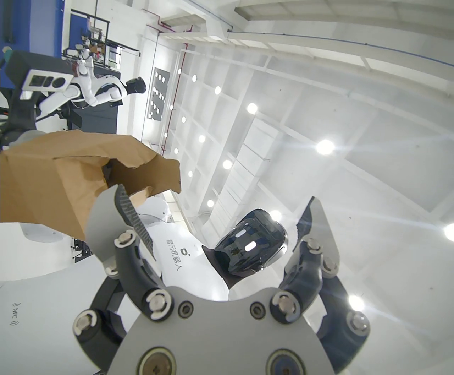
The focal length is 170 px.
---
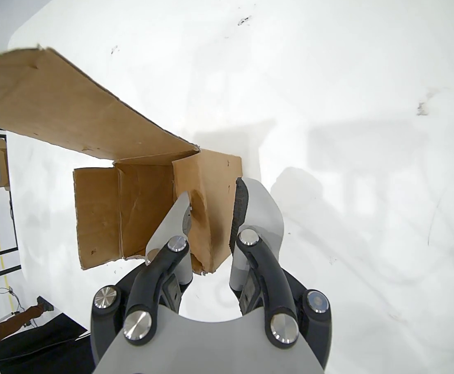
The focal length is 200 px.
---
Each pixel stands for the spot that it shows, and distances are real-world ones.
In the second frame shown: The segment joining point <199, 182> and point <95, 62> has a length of 0.27 m.
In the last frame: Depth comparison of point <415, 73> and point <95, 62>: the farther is point <95, 62>.
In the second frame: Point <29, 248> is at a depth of 0.39 m.
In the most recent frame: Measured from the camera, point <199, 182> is 0.12 m away.
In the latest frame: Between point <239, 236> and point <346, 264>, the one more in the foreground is point <239, 236>.
